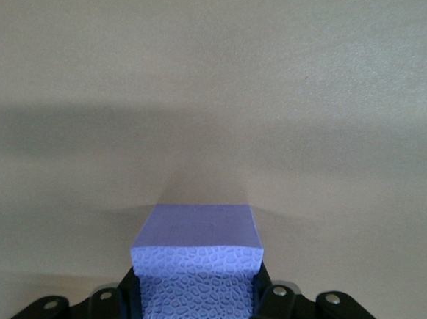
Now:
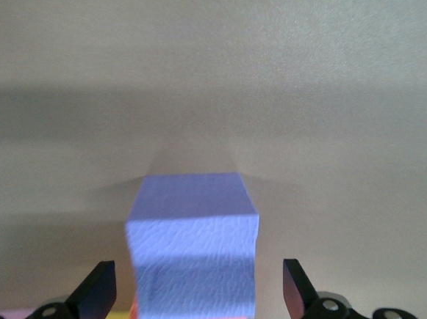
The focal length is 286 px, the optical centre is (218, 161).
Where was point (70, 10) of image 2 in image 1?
[100, 102]
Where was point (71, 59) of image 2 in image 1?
[96, 142]
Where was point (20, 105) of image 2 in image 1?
[48, 178]
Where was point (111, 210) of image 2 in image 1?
[118, 278]
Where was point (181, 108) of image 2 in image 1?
[191, 191]
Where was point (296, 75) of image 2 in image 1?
[303, 169]
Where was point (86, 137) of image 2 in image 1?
[102, 211]
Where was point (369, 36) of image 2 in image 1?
[376, 137]
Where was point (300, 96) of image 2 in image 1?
[306, 188]
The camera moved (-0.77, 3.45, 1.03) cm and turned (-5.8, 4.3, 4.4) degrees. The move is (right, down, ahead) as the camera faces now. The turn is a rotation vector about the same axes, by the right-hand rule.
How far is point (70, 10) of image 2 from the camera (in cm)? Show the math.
In image 1: (100, 102)
Lens distortion: small
With the camera's turn undone = (100, 102) rotated by (5.8, -4.3, -4.4) degrees = (65, 79)
Disparity in y = 79 - 10 = 69 px
Pixels from centre = 79 - 161 = -82 px
Depth = (focal length * move down - pixels from centre * move ahead) / disparity = (286 * 3.45 - (-82) * 1.03) / 69 = (986.7 - (-84.46)) / 69 = 1071.16 / 69 = 15.5 cm
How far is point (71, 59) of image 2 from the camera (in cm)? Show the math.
In image 1: (96, 142)
Lens distortion: small
With the camera's turn undone = (96, 142) rotated by (5.8, -4.3, -4.4) degrees = (66, 122)
Disparity in y = 122 - 59 = 63 px
Pixels from centre = 122 - 161 = -39 px
Depth = (focal length * move down - pixels from centre * move ahead) / disparity = (286 * 3.45 - (-39) * 1.03) / 63 = (986.7 - (-40.17)) / 63 = 1026.87 / 63 = 16.3 cm
